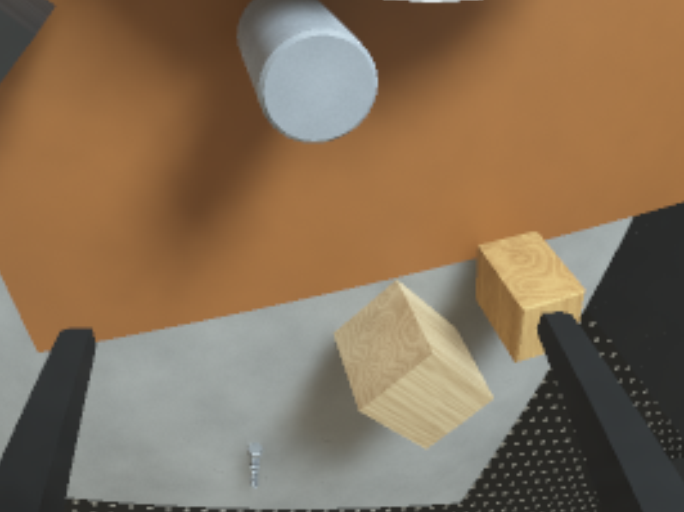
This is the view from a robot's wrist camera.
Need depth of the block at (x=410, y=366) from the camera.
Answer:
274 mm.
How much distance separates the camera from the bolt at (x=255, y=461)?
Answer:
356 mm.
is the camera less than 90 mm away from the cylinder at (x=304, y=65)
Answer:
No.
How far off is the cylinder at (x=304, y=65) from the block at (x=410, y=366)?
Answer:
145 mm.
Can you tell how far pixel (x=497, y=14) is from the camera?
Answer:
245 mm.
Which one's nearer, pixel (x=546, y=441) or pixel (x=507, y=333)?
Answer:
Pixel (x=507, y=333).
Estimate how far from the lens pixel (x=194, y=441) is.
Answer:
344 mm.
